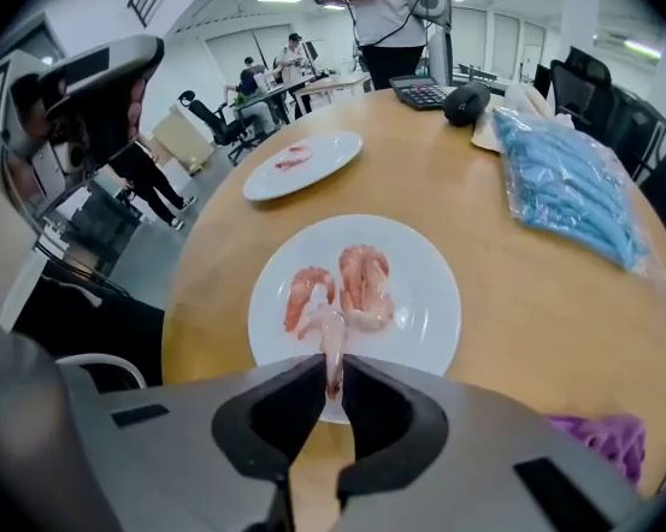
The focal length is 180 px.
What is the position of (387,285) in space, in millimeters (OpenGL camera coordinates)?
(39, -14, -126)

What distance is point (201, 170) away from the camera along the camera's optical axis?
2.560 meters

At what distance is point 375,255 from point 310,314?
6.7 centimetres

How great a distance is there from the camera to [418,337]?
0.341ft

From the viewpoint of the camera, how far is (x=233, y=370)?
0.418 feet

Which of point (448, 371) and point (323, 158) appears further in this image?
point (323, 158)

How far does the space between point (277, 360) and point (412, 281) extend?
11.1 centimetres

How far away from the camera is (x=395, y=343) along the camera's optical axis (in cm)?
10.7

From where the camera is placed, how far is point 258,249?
18.2 centimetres

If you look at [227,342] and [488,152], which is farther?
[488,152]

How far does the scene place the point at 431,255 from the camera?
0.407ft

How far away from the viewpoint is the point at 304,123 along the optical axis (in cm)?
34.6

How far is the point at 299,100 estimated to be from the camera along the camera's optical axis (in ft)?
7.050

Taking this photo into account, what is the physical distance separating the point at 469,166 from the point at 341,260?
193mm

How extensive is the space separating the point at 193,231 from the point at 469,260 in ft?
1.143

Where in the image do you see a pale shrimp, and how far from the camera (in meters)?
[331, 340], 0.128 meters

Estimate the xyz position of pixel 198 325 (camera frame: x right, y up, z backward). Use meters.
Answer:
(-0.137, -0.060, -0.157)

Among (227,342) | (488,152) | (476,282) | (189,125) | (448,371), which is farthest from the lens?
(189,125)
